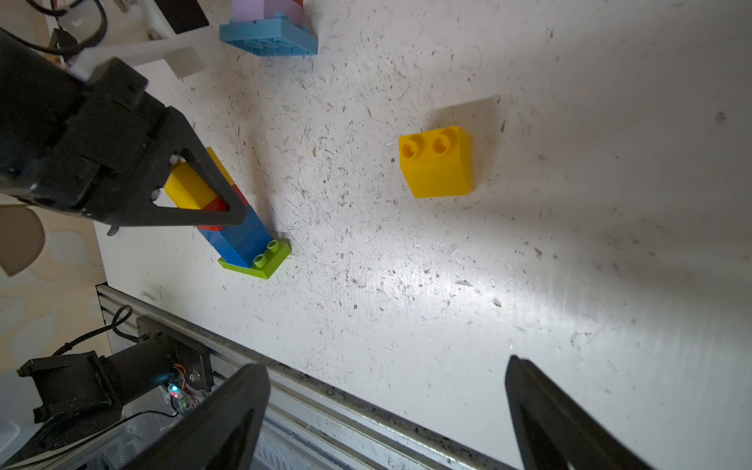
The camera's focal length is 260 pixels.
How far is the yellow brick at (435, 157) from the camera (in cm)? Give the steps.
True span ≈ 3.4 cm
Edges: (434, 130), (438, 196)
Span in the image = √((438 - 434)² + (196 - 130)²) = 66 px
Depth = focal length · true span / span in the image = 260 · 3.4 / 66 = 13.4 cm
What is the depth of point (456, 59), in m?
0.145
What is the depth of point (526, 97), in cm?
13.3
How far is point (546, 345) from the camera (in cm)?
14.8
